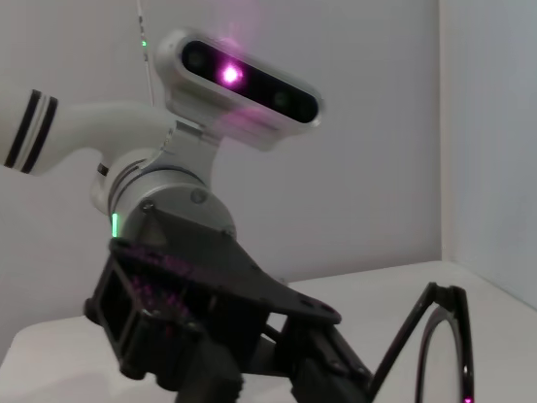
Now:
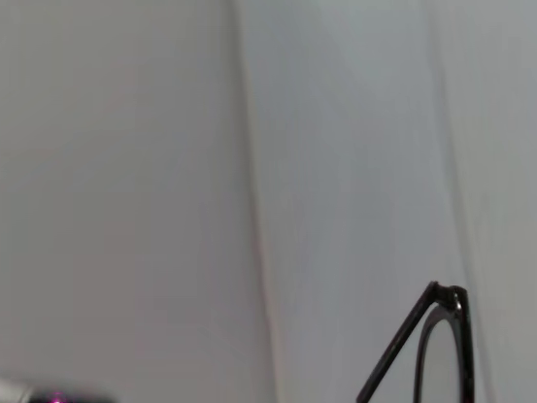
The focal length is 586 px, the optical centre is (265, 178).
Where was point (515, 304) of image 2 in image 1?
out of view
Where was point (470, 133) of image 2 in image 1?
out of view
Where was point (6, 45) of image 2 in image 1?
out of view
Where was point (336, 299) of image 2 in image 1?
[528, 57]
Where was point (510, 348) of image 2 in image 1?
out of view
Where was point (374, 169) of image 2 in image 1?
out of view
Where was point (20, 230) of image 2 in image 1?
out of view
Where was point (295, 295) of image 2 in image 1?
[474, 54]
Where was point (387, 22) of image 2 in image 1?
out of view
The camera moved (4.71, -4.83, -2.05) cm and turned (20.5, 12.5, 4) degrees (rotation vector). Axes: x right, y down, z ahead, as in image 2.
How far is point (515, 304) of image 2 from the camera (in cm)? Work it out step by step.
In image 1: out of view, so can't triangulate
Estimated depth ≈ 45.4 cm
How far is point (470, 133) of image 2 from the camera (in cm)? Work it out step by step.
In image 1: out of view, so can't triangulate
Estimated depth ≈ 48.2 cm
